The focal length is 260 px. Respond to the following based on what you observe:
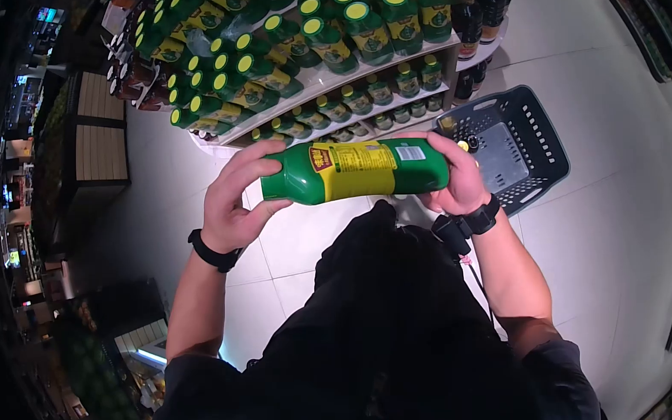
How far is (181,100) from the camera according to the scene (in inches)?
23.30

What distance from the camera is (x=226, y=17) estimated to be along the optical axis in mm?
499

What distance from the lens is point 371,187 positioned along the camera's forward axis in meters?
0.285

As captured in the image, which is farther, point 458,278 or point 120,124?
point 120,124

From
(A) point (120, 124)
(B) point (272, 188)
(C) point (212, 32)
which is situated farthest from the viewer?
(A) point (120, 124)

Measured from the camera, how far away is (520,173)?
1.145m

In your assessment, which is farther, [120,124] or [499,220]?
[120,124]

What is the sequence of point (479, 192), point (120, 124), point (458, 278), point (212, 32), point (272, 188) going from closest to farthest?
point (272, 188) < point (479, 192) < point (458, 278) < point (212, 32) < point (120, 124)

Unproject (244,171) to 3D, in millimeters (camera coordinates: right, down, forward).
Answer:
(-88, -37, 242)

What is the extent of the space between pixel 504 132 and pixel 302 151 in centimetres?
134.6

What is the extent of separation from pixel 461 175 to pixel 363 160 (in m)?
0.131

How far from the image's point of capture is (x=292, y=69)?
0.653 meters

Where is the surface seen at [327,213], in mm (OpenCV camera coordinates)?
(-49, 19, 1509)

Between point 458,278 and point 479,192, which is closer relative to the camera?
point 479,192

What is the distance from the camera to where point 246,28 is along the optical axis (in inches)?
21.64

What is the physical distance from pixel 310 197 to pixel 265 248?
153.1 centimetres

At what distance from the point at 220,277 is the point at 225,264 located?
2.1 cm

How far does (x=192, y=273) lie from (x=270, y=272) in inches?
57.09

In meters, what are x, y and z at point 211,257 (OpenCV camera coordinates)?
(-0.160, 0.061, 0.308)

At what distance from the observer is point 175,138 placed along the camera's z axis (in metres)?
1.818

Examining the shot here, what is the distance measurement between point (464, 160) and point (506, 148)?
117.3 cm

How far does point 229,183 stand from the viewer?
0.801ft

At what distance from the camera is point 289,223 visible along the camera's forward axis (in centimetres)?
160.3
